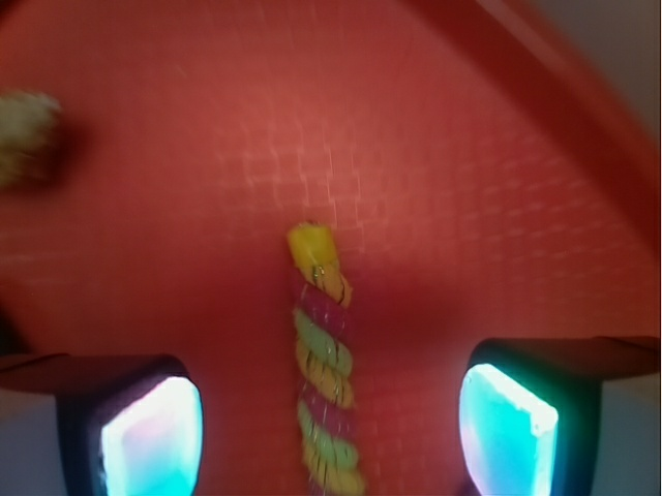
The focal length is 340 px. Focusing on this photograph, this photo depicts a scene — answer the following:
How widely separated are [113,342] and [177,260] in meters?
0.032

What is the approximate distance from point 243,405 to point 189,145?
0.082 meters

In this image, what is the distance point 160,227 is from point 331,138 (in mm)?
58

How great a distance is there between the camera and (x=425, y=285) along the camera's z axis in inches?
4.34

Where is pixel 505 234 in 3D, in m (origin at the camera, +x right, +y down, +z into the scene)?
(0.064, -0.006, 0.112)

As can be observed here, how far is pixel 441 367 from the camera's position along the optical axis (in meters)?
0.112

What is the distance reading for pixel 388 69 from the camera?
0.345 feet

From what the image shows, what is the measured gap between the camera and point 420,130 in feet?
0.352

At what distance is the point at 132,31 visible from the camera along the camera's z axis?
3.81 inches

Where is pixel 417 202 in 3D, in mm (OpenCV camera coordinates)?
(33, -16, 109)

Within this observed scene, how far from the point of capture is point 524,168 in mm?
111

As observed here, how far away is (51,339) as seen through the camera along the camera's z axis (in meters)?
0.099

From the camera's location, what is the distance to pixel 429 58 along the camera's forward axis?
0.346 feet

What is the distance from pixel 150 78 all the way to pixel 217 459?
120 mm

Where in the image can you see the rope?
(322,367)
